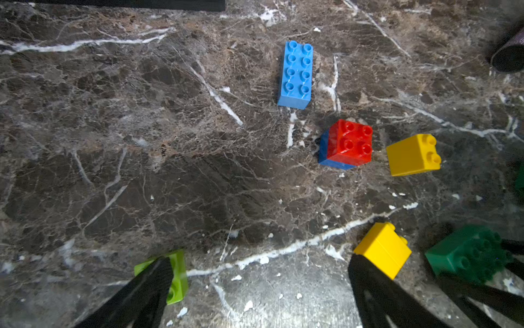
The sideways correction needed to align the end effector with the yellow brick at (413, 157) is 15.0 centimetres right.
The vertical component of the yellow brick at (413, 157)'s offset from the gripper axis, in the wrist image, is 1.0 centimetres up.
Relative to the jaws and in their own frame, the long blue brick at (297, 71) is 4.3 centimetres right, 7.8 centimetres up and 15.1 centimetres forward.
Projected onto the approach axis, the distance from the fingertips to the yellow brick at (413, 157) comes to 9.5 centimetres.
